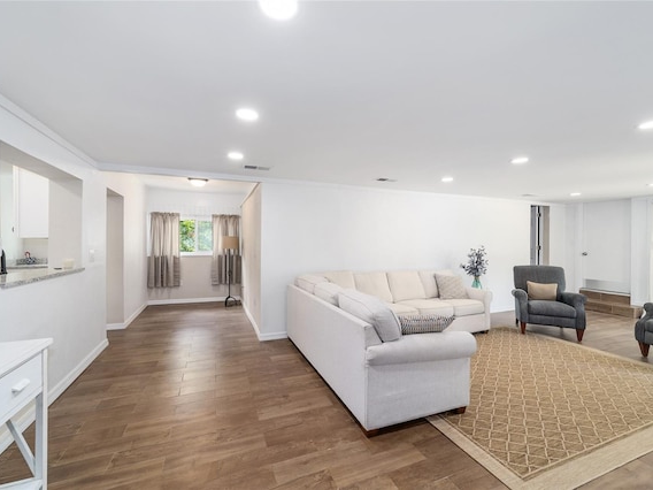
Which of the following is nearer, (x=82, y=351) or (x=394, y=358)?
(x=394, y=358)

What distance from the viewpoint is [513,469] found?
1770mm

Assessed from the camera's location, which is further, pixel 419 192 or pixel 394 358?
pixel 419 192

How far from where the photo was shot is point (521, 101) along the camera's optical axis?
6.35ft

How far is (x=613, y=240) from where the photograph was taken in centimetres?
625

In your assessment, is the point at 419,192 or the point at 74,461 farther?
the point at 419,192

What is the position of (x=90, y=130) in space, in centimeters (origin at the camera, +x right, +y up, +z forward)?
(-204, 99, 249)

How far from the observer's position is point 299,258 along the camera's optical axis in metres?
4.43

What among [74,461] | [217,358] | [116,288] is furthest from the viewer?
[116,288]

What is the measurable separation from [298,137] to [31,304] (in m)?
2.50

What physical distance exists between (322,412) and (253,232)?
10.2 feet

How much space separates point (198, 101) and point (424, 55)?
1445mm

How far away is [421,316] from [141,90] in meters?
2.53

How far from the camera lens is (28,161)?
2390 millimetres

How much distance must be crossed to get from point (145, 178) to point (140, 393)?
426cm

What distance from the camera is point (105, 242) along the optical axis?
3.74 meters

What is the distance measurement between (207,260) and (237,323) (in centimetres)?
248

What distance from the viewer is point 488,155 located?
316 cm

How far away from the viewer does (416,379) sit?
2.17m

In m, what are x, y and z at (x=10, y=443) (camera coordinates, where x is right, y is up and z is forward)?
(-2.12, -1.33, 1.94)

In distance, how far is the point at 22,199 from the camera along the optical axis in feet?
12.6

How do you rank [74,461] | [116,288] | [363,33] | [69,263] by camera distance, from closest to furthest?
1. [363,33]
2. [74,461]
3. [69,263]
4. [116,288]

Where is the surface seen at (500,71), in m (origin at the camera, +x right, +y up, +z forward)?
(0.95, 0.95, 1.60)
